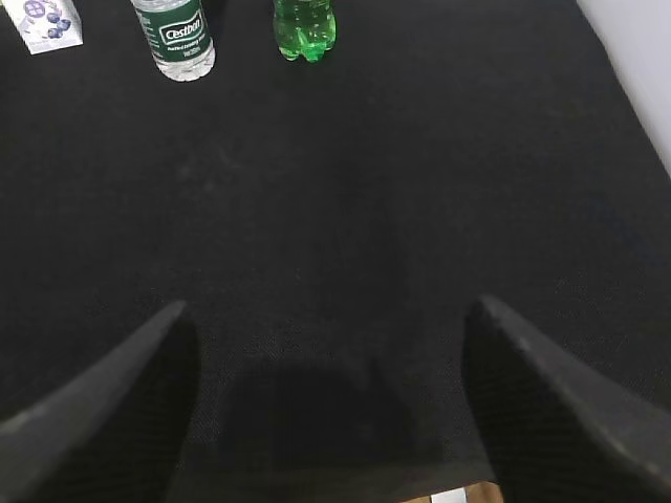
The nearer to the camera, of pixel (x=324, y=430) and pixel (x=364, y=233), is pixel (x=324, y=430).
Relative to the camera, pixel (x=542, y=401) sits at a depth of 82 mm.
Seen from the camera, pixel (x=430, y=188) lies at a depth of 393 mm.
